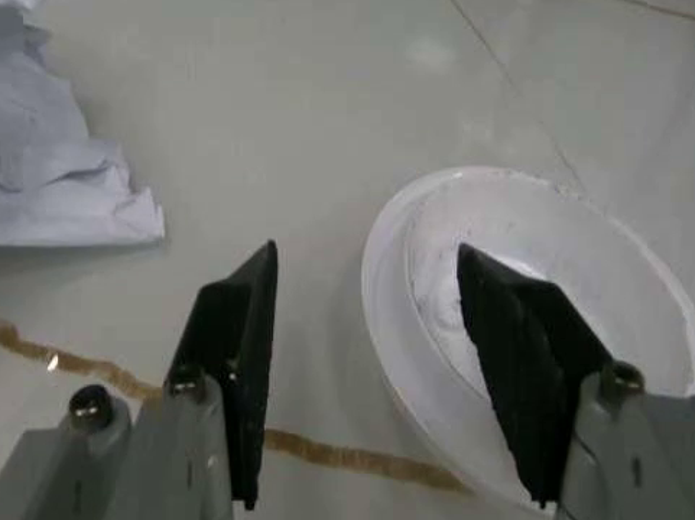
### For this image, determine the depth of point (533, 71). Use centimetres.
23.6

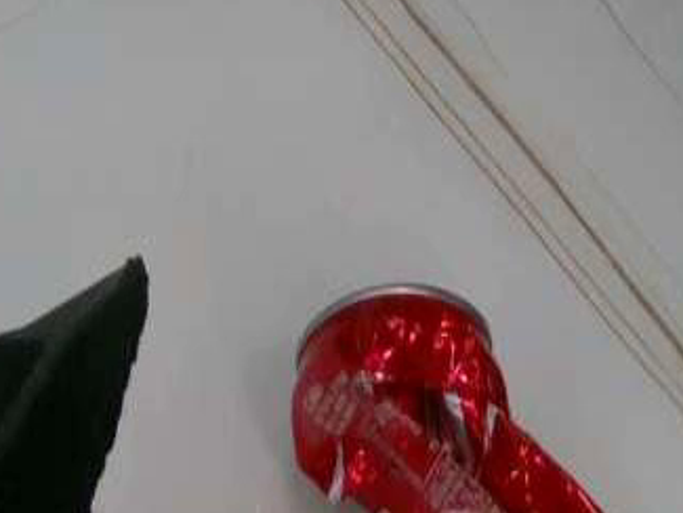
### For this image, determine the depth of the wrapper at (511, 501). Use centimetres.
16.7

